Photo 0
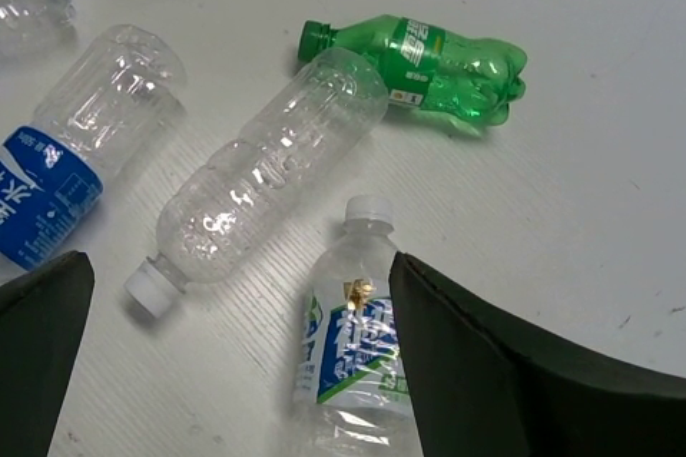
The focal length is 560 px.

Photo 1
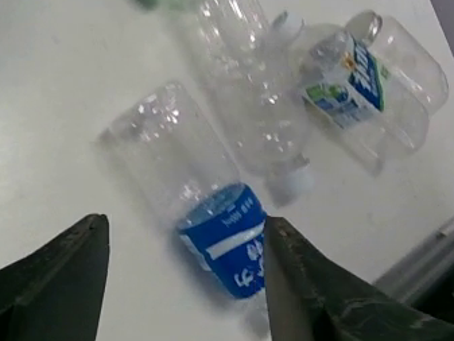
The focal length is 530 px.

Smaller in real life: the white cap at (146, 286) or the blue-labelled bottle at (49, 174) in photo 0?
white cap

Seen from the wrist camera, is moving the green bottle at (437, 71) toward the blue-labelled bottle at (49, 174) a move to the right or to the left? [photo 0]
left

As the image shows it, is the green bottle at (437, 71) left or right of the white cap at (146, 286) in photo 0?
right

